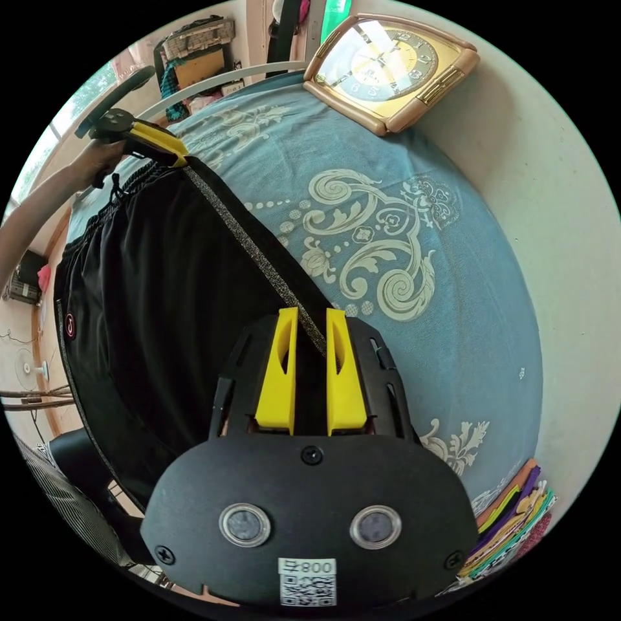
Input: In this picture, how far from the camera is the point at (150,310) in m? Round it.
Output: About 0.22 m.
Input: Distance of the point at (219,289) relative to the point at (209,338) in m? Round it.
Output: Around 0.07 m, point to point.
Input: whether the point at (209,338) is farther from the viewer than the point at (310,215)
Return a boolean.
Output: False
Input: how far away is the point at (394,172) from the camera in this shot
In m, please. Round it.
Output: Its depth is about 0.28 m.
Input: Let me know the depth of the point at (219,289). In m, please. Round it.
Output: Maybe 0.23 m.
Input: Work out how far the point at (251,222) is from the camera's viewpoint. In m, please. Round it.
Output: The camera is 0.25 m from the point at (251,222).
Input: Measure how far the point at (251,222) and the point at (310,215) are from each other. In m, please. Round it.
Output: I'd say 0.09 m.
